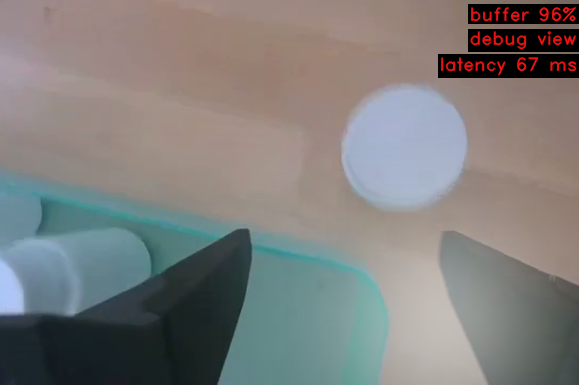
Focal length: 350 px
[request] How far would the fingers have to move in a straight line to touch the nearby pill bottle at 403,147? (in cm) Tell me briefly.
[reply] Roughly 3.6 cm.
